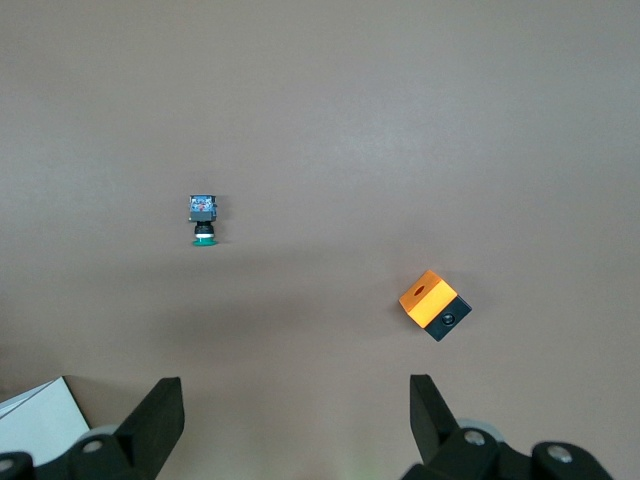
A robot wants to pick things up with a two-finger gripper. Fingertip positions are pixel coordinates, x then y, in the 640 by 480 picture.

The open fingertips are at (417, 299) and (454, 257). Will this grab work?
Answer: No

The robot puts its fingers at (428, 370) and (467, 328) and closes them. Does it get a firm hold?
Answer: No

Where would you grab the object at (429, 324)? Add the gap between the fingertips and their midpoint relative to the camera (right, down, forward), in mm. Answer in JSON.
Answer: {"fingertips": [[416, 325], [455, 286]], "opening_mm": 84, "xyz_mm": [173, 98, 588]}

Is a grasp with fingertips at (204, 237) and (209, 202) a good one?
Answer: No

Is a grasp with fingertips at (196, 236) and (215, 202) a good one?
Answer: No

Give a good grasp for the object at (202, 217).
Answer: [[188, 212], [223, 227]]

